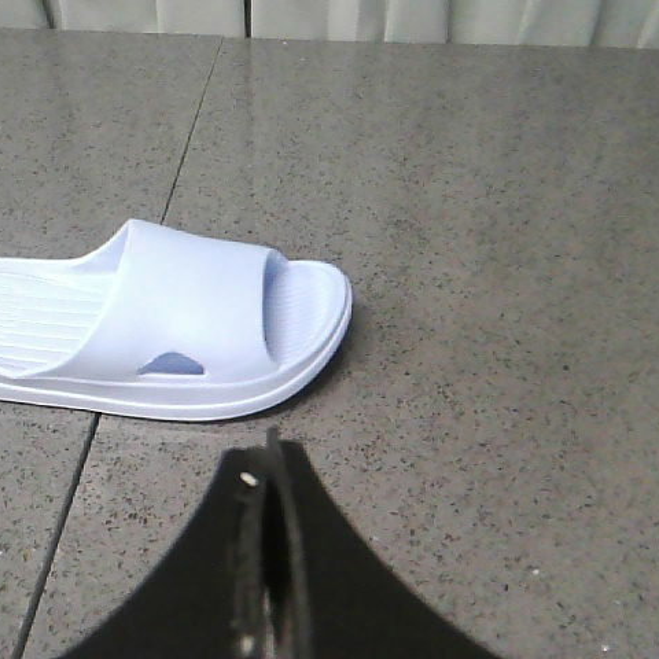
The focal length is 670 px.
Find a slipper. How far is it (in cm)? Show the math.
Pixel: (170, 323)
Edge pixels: (109, 412), (134, 220)
Span in pixels = √((134 − 109)² + (412 − 220)²) = 194 px
Actual span ≈ 9.9 cm
Depth = focal length × actual span / span in pixels = 670 × 9.9 / 194 = 34.2 cm
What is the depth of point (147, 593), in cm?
7.2
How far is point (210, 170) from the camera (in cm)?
49.7
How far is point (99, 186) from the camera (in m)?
0.485
